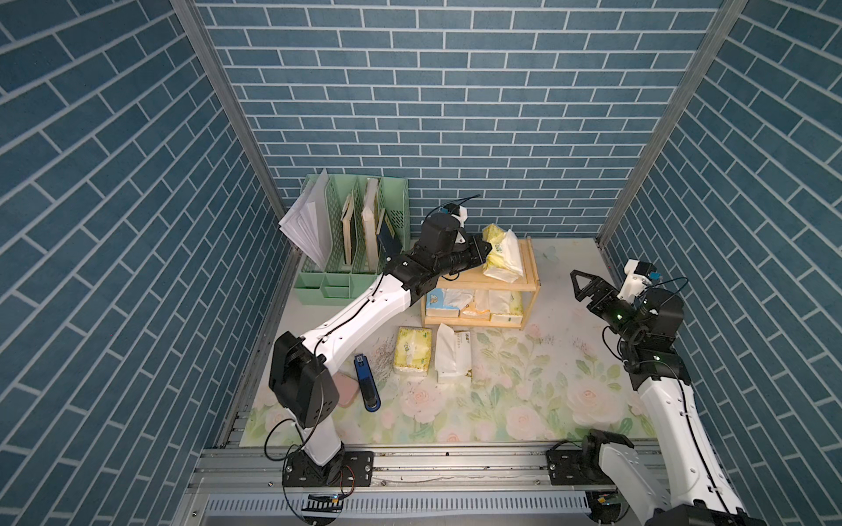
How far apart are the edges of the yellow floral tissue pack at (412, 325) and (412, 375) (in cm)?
14.1
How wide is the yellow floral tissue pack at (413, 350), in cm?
11.2
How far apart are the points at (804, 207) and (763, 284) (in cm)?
16.0
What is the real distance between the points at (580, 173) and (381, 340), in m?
0.83
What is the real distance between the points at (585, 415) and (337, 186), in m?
1.00
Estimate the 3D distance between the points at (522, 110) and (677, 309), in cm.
64.4
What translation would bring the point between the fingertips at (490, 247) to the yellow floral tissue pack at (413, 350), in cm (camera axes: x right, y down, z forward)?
-19.3, 27.9, 15.0
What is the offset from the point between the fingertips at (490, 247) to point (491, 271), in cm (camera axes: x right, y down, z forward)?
-0.2, 5.6, -2.1
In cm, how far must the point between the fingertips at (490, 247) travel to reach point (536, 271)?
17.3
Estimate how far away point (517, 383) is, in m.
0.89
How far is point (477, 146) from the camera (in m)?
0.98
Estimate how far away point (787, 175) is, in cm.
61.3
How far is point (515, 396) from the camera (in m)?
0.87
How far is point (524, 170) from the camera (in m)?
1.04
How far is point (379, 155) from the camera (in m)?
1.00
